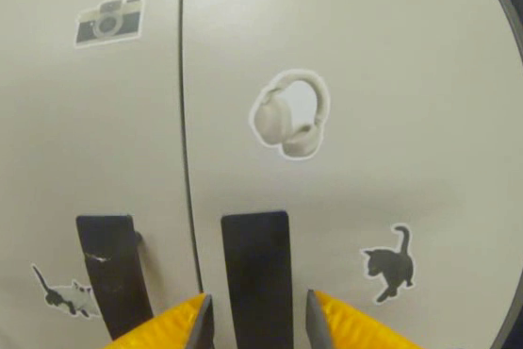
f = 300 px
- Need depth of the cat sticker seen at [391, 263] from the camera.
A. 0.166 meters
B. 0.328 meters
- A
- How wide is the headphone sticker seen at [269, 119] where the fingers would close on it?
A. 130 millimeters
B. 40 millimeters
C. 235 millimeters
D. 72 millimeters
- B
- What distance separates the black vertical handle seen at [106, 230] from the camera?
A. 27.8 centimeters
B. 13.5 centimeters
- B
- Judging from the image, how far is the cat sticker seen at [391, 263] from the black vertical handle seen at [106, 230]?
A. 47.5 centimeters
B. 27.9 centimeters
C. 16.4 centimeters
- C
